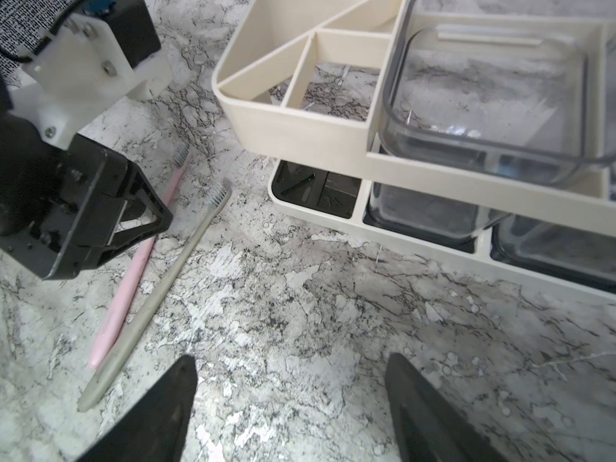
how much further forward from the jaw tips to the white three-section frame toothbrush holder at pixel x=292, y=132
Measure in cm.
The white three-section frame toothbrush holder at pixel x=292, y=132 is 5.1 cm ahead.
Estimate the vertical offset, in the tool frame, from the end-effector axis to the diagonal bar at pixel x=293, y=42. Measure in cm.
The up/down offset of the diagonal bar at pixel x=293, y=42 from the tool axis, in the end effector's frame, is 10.4 cm up.
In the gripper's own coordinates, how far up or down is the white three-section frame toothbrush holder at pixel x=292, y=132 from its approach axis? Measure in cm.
The gripper's vertical error to the white three-section frame toothbrush holder at pixel x=292, y=132, expressed in its own frame, is 7.2 cm up.
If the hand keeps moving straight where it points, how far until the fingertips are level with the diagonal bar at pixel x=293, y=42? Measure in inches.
About 2.8 in.
